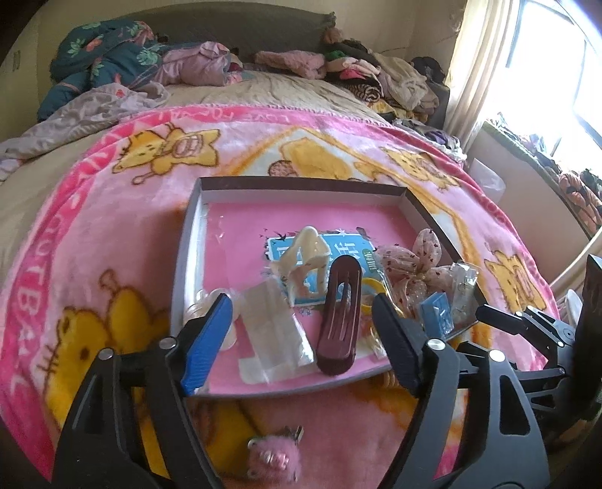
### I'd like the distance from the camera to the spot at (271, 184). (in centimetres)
27.9 cm

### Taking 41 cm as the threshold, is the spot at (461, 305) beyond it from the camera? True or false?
false

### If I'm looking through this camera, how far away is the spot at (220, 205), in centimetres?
27.2 cm

